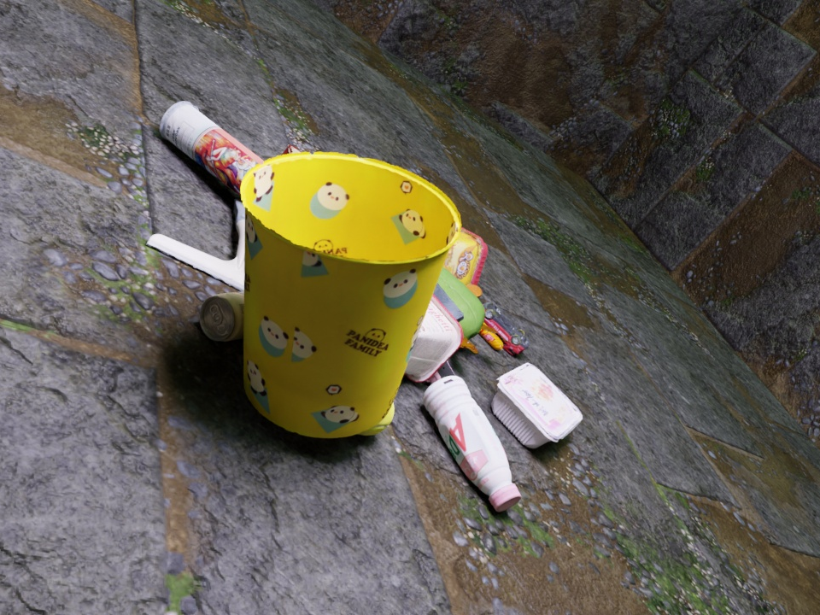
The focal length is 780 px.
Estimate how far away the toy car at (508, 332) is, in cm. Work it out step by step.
Opposite edges: (483, 303), (527, 347)
True size across the view ≈ 12.0 cm
Apparent size = √((527 − 483)² + (347 − 303)²) = 62 px
Distance = focal length × true size ÷ apparent size = 780 × 12.0 ÷ 62 = 151.0 cm
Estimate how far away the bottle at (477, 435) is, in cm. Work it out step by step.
Opposite edges: (435, 380), (511, 507)
True size across the view ≈ 20.5 cm
Apparent size = √((511 − 435)² + (507 − 380)²) = 148 px
Distance = focal length × true size ÷ apparent size = 780 × 20.5 ÷ 148 = 108.0 cm
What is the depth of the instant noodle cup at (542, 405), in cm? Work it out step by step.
Opposite edges: (501, 375), (563, 438)
True size across the view ≈ 14.8 cm
Apparent size = √((563 − 501)² + (438 − 375)²) = 88 px
Distance = focal length × true size ÷ apparent size = 780 × 14.8 ÷ 88 = 131.2 cm
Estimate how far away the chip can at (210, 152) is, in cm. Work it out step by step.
Opposite edges: (166, 110), (246, 173)
True size across the view ≈ 16.1 cm
Apparent size = √((246 − 166)² + (173 − 110)²) = 102 px
Distance = focal length × true size ÷ apparent size = 780 × 16.1 ÷ 102 = 123.1 cm
